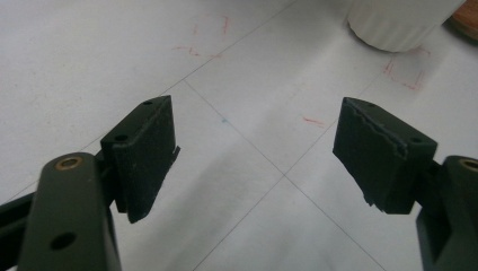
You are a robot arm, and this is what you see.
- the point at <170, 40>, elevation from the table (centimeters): 0.0
